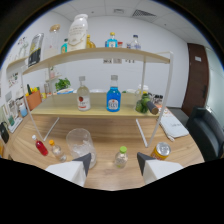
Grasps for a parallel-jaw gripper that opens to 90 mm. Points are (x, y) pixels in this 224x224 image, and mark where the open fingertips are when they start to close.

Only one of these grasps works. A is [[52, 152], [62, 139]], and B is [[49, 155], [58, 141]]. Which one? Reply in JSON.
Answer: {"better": "B", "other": "blocked"}

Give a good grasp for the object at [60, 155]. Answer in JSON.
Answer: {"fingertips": [[50, 155], [60, 142]]}

